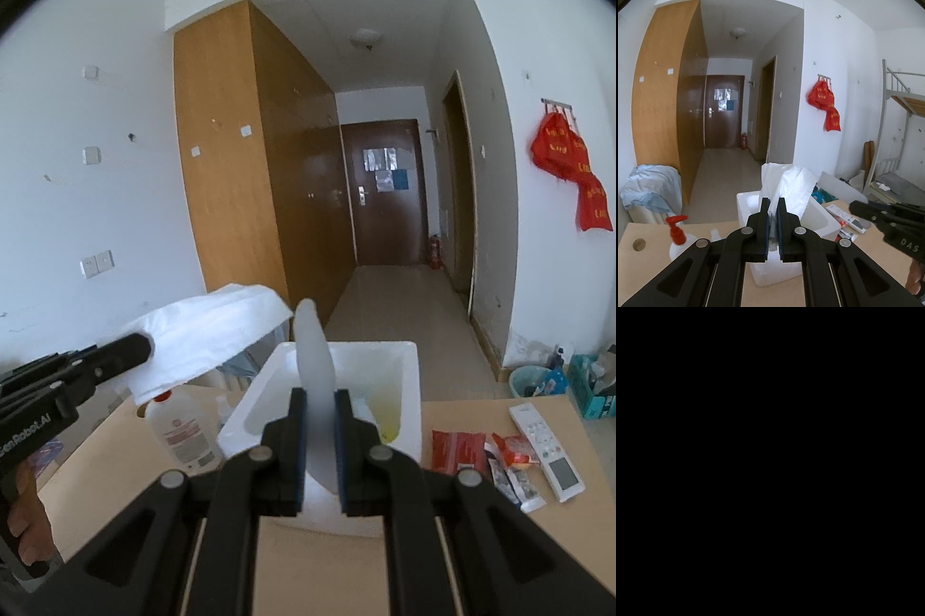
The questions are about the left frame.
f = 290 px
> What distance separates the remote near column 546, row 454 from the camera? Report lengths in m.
0.253 m
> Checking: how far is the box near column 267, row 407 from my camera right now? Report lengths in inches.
11.5 in
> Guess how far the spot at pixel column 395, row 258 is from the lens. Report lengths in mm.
3840 mm
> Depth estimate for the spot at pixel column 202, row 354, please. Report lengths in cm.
16.4 cm
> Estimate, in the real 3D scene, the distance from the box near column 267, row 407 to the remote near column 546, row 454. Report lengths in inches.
14.7 in
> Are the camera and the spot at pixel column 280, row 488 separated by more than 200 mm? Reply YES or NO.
NO
